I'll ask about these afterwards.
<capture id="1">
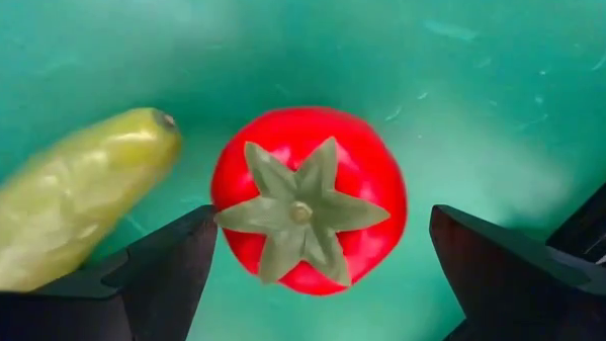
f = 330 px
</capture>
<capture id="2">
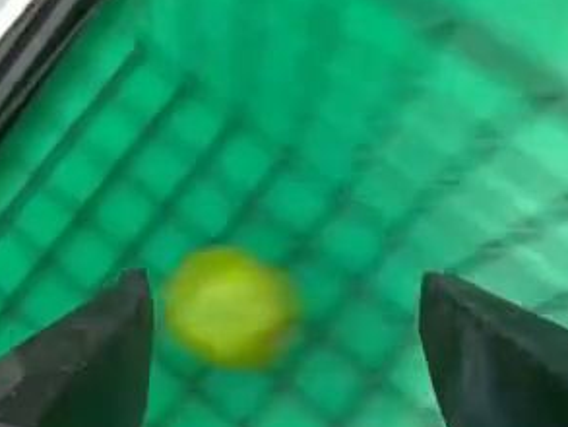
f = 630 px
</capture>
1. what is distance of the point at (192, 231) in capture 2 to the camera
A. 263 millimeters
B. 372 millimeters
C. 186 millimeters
A
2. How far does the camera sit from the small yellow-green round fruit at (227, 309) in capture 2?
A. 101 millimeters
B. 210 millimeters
B
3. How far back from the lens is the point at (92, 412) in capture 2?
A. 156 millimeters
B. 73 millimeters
B
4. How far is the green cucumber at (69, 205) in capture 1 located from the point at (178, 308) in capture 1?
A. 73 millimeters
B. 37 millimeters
A
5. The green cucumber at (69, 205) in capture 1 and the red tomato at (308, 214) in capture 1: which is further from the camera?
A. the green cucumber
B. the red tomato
A
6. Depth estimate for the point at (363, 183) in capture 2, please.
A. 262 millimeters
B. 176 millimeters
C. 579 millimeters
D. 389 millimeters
A
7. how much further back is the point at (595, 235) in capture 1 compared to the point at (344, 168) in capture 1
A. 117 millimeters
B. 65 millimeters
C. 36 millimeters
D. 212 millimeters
B
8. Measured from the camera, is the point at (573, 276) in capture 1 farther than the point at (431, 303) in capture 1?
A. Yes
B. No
B
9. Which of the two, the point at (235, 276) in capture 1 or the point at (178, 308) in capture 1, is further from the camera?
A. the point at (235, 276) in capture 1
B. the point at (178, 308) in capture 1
A
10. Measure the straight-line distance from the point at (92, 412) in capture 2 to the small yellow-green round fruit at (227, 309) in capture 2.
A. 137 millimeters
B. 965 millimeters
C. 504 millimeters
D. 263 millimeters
A
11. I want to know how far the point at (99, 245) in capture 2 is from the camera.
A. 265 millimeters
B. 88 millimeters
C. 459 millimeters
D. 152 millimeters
A
